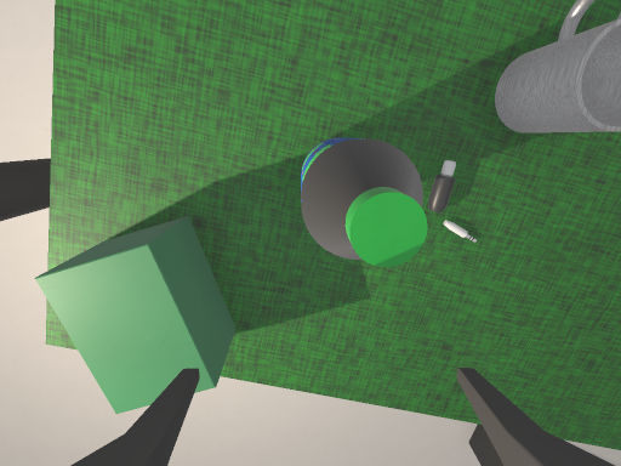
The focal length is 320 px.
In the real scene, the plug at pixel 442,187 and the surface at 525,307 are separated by 174 mm, point to point.
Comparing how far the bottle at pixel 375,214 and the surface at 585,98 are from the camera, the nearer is the bottle at pixel 375,214.
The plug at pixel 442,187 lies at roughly 289 mm from the camera.
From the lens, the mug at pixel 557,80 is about 214 mm away.
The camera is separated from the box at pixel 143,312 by 240 mm.
